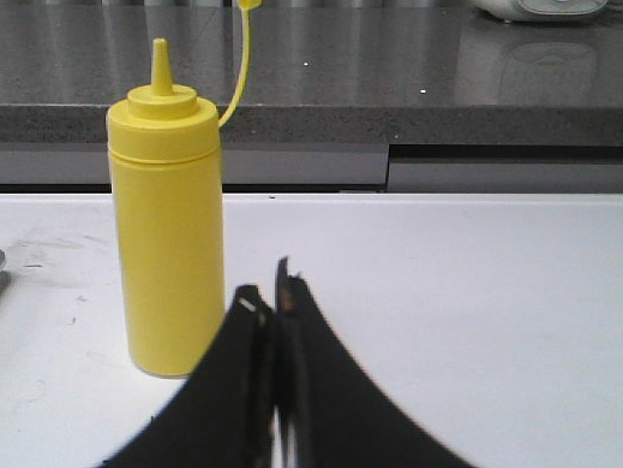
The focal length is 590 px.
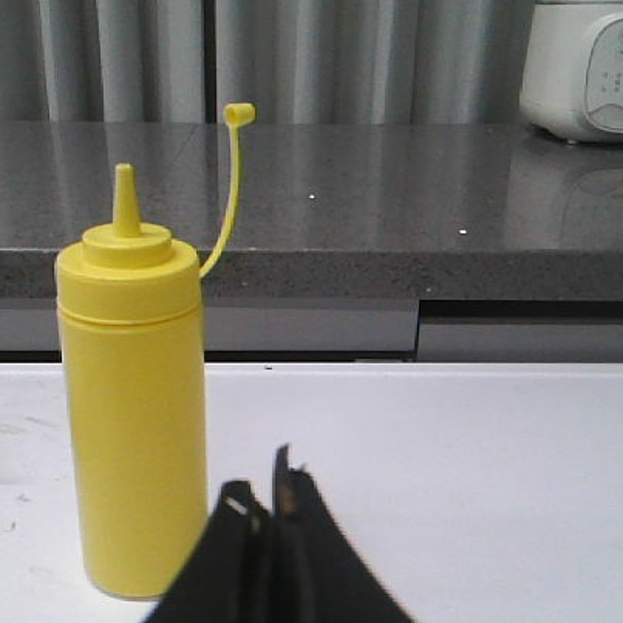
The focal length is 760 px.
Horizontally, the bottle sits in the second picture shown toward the left.
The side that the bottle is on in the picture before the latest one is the left.
